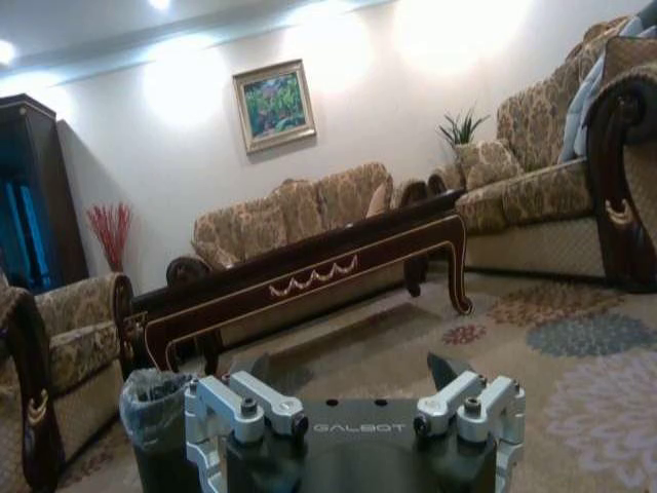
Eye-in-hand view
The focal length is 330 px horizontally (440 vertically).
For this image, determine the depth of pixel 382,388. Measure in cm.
Depth: 133.6 cm.
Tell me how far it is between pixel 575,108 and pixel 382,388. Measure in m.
It's about 1.492 m.
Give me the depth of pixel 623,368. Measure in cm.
97.8 cm.
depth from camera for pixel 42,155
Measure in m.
3.133 m, roughly.
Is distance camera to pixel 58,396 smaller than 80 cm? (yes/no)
No.
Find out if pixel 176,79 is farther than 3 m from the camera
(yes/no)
Yes.
